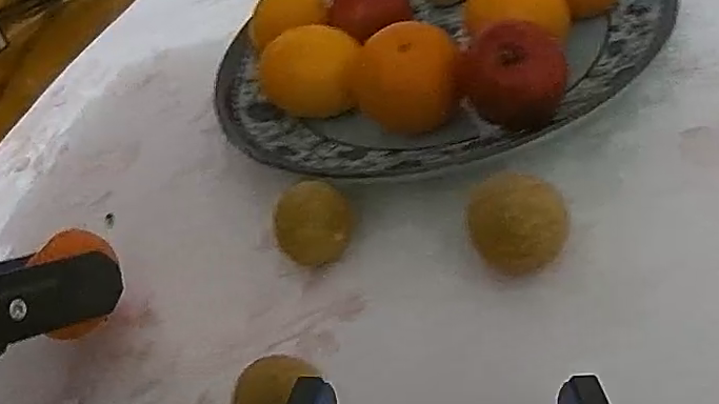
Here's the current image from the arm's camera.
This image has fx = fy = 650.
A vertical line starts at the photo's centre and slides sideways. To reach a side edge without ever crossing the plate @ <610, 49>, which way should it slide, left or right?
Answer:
Left
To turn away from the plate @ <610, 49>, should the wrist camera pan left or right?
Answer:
Left
